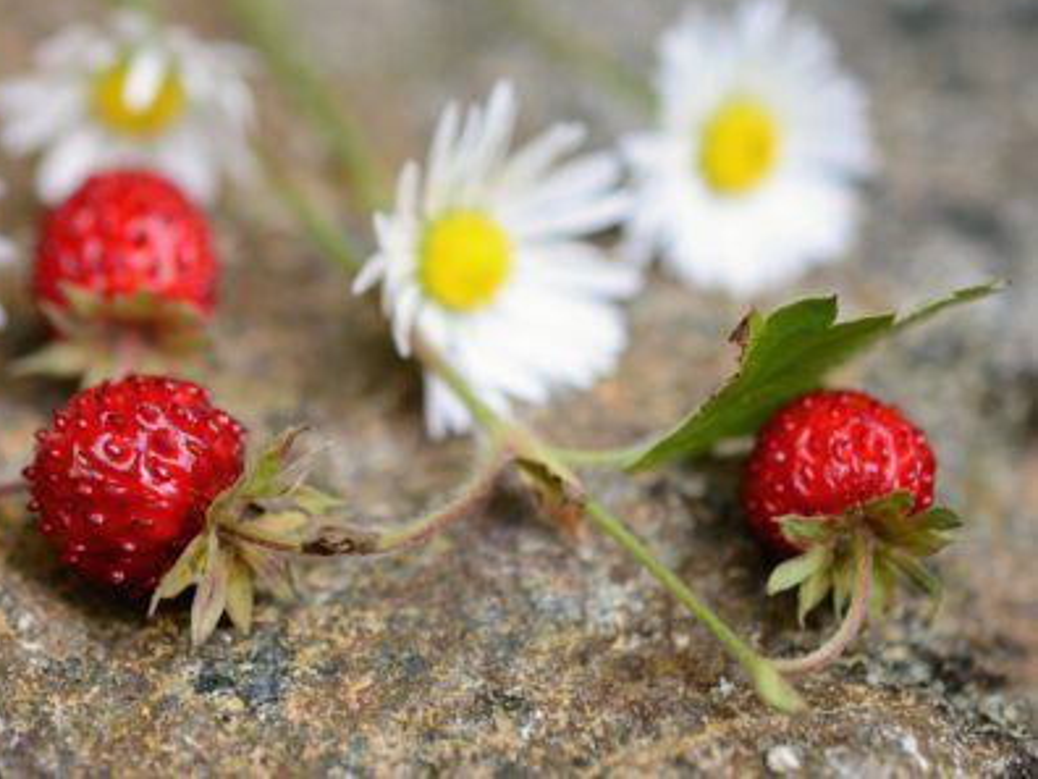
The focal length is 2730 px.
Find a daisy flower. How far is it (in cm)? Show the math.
Pixel: (501, 263)
Edges: (501, 82), (504, 413)
Size in the image = √((504 - 501)² + (413 - 82)²) = 331 px
Physical size ≈ 2.1 cm
Distance = focal length · physical size / size in the image = 2730 · 2.1 / 331 = 17.3 cm
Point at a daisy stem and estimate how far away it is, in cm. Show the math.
Pixel: (619, 536)
Edges: (418, 339), (800, 709)
Size in the image = √((800 - 418)² + (709 - 339)²) = 532 px
Physical size ≈ 2.7 cm
Distance = focal length · physical size / size in the image = 2730 · 2.7 / 532 = 13.9 cm
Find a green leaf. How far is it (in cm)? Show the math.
Pixel: (785, 368)
Edges: (630, 465), (999, 284)
Size in the image = √((999 - 630)² + (465 - 284)²) = 411 px
Physical size ≈ 2.3 cm
Distance = focal length · physical size / size in the image = 2730 · 2.3 / 411 = 15.3 cm
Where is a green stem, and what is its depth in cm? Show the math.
Pixel: (381, 536)
Edges: (224, 533), (499, 481)
Size in the image = √((499 - 224)² + (533 - 481)²) = 280 px
Physical size ≈ 1.5 cm
Distance = focal length · physical size / size in the image = 2730 · 1.5 / 280 = 14.6 cm
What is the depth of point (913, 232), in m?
0.195
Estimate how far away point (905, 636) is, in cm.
15.5
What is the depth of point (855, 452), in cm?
15.0
